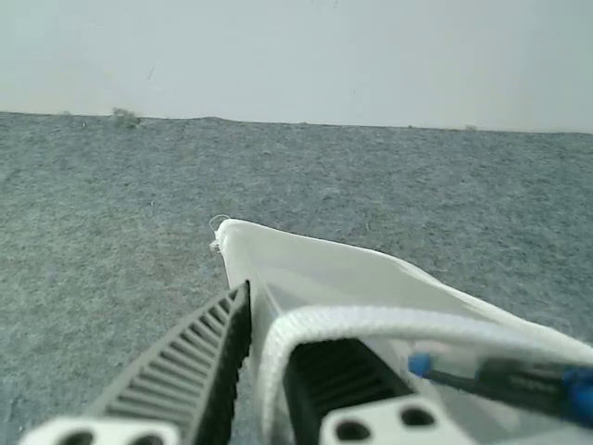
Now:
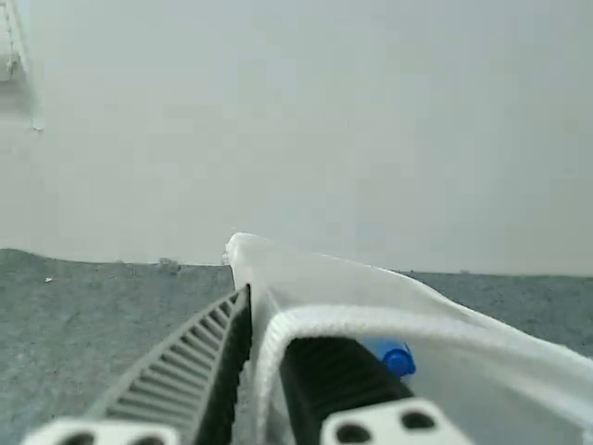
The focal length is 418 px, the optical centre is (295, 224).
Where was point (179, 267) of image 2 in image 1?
[138, 120]
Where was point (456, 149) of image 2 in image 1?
out of view
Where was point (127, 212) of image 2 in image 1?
[65, 49]
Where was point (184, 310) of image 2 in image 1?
[145, 166]
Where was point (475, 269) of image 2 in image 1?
[483, 124]
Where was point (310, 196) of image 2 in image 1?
[295, 26]
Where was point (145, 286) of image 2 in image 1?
[98, 140]
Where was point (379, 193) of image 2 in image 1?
[381, 23]
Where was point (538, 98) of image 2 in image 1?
out of view
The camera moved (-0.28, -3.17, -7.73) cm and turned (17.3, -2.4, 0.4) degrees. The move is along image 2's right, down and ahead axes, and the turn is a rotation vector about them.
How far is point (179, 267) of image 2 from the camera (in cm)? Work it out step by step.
Match in image 1: (138, 120)
Lens distortion: small
With the camera's turn undone = (138, 120) rotated by (-17.3, 2.4, -0.4) degrees = (161, 250)
Disparity in x = 161 − 179 = -18 px
Pixels from centre = 161 − 295 = -134 px
Depth = (focal length × move right − pixels from centre × move ahead) / disparity = (418 × (-0.28) − (-134) × (-7.73)) / (-18) = (-117.04 − 1035.82) / (-18) = -1152.86 / (-18) = 64.0 cm
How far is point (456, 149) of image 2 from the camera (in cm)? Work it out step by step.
Match in image 1: out of view, so can't triangulate
Depth ≈ 55.2 cm
